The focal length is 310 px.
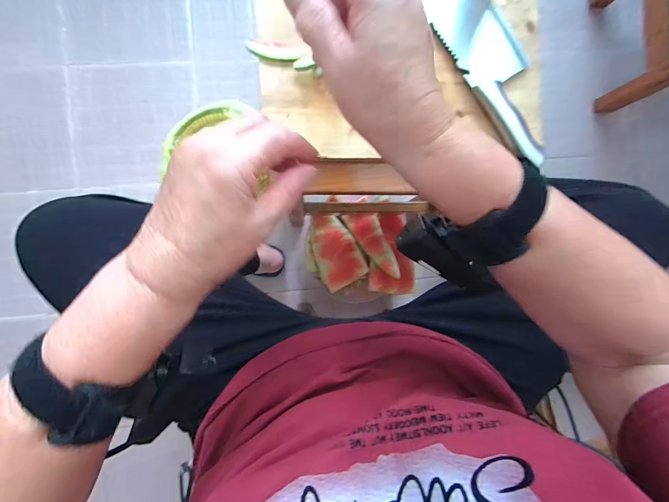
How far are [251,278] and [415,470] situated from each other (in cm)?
62.8

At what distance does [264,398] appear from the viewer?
0.290 metres

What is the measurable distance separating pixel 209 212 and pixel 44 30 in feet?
3.262

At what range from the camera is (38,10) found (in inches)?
29.17

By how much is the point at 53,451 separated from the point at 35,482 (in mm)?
16

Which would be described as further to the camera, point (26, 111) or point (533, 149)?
point (26, 111)

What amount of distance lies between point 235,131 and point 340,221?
53.8 cm

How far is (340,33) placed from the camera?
175 millimetres

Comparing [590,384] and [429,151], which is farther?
[590,384]

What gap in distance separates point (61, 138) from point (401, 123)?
930 millimetres

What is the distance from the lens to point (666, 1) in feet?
2.438

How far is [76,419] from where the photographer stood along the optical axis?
165mm

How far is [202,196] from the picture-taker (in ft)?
0.544

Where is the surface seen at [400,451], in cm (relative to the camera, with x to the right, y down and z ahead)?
(4.3, 12.9, 19.7)

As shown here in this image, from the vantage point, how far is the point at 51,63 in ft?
2.439

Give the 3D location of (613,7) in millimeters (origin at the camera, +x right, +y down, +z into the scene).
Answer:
(797, -697, 878)

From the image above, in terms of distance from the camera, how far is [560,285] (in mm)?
206

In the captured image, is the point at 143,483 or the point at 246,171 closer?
the point at 246,171

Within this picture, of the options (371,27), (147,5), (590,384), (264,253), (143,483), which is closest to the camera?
(371,27)

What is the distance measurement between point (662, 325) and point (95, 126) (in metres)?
1.044

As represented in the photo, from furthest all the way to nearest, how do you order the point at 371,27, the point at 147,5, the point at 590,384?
the point at 147,5 → the point at 590,384 → the point at 371,27

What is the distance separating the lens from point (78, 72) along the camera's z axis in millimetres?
751

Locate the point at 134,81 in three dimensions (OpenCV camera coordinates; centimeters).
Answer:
(-50.5, -42.8, 77.6)
